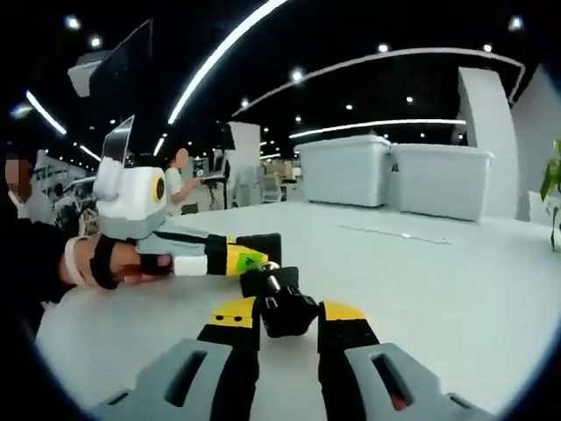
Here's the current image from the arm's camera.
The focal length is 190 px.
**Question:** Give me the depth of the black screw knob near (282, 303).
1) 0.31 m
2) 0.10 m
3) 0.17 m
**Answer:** 2

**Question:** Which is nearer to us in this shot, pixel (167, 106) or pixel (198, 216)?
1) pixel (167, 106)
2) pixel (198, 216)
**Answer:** 2

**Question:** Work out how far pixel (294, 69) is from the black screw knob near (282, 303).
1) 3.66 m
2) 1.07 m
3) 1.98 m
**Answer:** 1

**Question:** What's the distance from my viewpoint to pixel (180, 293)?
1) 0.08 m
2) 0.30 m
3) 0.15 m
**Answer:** 3

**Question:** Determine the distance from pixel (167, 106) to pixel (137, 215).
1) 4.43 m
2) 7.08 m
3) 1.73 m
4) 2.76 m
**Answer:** 1

